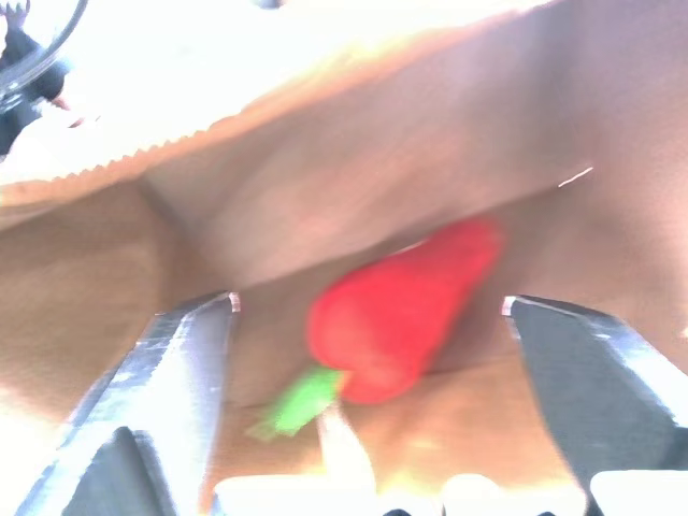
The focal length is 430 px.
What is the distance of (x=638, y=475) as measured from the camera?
0.205 ft

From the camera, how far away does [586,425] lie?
76 millimetres

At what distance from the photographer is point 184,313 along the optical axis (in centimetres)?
8.0

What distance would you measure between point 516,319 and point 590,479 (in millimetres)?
38

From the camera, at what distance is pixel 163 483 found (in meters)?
0.07

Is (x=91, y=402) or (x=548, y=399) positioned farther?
(x=548, y=399)

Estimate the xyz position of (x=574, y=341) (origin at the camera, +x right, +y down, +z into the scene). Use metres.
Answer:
(0.045, 0.016, 0.081)

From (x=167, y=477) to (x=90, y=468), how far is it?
0.054 feet

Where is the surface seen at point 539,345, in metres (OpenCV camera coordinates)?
(0.044, 0.019, 0.093)

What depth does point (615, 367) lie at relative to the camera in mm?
69

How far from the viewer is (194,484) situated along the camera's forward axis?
0.238 feet

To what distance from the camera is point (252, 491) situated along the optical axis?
5.5cm

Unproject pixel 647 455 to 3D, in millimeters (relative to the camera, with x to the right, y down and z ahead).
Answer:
(46, 29, 62)

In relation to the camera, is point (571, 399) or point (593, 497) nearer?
point (593, 497)

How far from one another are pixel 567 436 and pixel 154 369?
0.250 feet

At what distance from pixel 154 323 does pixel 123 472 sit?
2.6cm

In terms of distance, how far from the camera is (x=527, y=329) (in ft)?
0.32

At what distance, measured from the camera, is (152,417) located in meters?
0.06

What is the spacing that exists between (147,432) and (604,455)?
0.07m

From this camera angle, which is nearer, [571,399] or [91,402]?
[91,402]
